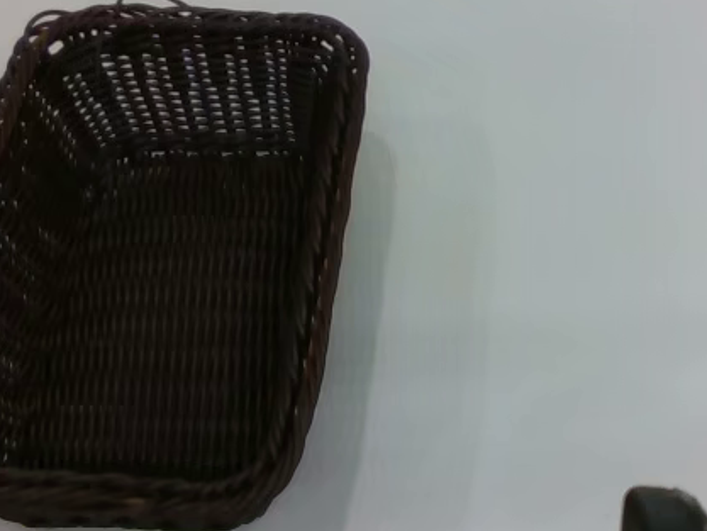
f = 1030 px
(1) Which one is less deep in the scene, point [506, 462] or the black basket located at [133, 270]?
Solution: point [506, 462]
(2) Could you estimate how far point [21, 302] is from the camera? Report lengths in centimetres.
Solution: 56.4
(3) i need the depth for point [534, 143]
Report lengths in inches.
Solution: 23.9
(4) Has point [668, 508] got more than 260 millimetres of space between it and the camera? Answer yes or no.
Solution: no
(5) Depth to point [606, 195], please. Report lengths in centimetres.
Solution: 58.0
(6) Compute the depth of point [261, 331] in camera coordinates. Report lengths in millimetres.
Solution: 556
